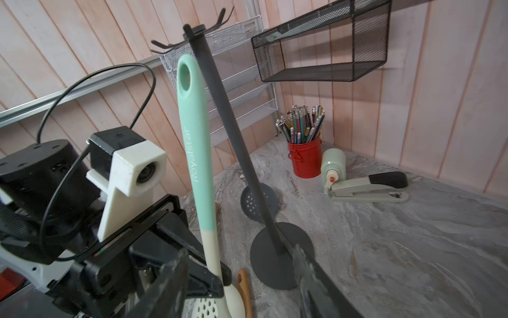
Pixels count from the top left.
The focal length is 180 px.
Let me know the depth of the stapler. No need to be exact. 39 centimetres
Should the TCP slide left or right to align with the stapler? Right
